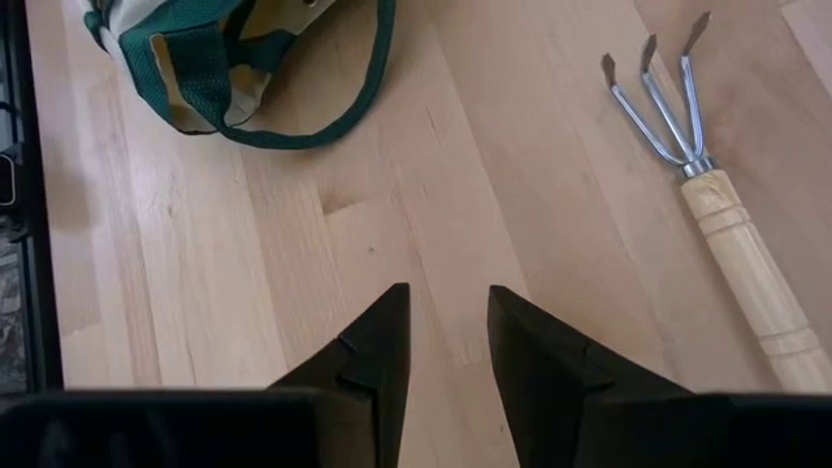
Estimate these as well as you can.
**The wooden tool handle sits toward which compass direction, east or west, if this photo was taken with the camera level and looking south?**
West.

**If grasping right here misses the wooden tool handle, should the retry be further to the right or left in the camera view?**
Right.

